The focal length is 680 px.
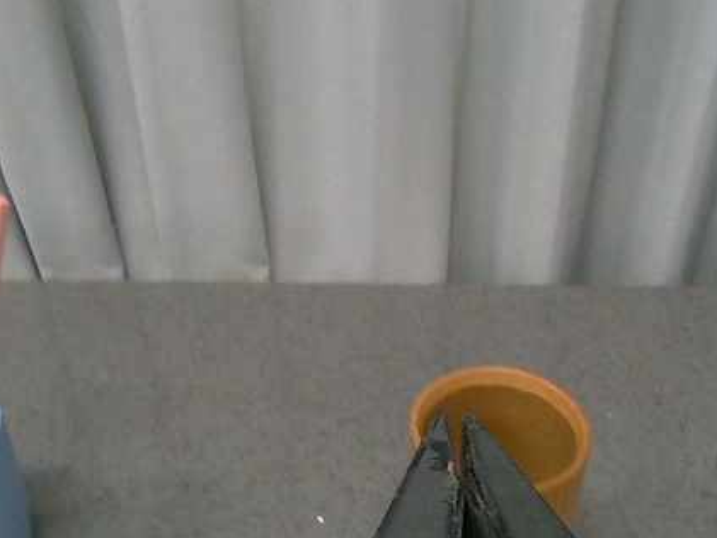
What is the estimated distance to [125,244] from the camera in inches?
26.23

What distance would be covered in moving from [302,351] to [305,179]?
6.33 inches

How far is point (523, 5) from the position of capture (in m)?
0.540

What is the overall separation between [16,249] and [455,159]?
1.400 feet

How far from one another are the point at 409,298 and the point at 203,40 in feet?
0.928

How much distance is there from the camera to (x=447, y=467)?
3.32 inches

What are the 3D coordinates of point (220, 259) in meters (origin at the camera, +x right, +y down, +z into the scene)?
(-0.131, -0.009, 0.652)

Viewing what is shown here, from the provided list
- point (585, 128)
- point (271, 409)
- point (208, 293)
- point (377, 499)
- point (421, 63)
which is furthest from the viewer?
point (208, 293)

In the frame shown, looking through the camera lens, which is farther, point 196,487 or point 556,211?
point 556,211

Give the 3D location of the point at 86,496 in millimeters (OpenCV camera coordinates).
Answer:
(-176, 147, 440)

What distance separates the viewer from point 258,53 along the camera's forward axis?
0.570 metres

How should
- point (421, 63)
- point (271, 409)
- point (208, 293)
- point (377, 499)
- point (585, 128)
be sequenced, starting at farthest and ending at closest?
point (208, 293), point (585, 128), point (421, 63), point (271, 409), point (377, 499)

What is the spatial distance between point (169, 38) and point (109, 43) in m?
0.071

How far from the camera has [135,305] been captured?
0.629 metres

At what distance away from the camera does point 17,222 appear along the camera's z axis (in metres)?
0.640

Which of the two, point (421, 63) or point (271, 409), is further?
point (421, 63)

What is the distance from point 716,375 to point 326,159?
14.59 inches

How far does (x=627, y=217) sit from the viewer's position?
64.8 centimetres

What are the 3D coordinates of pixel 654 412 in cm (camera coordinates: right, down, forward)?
(22.0, 10.7, 49.2)

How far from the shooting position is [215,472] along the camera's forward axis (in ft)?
1.493

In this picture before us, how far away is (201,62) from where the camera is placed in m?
0.543

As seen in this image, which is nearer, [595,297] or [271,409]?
[271,409]

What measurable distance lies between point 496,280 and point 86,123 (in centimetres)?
40.9
